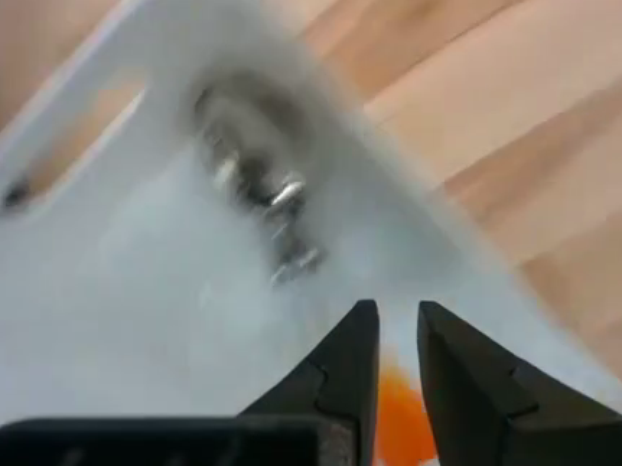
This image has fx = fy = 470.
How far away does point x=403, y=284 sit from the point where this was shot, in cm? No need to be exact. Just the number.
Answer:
20
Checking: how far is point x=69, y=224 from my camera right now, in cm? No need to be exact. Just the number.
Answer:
21
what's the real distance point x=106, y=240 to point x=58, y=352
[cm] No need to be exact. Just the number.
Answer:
6
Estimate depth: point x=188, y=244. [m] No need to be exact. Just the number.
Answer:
0.21
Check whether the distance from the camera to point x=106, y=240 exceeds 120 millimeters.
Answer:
Yep
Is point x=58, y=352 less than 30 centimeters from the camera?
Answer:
Yep
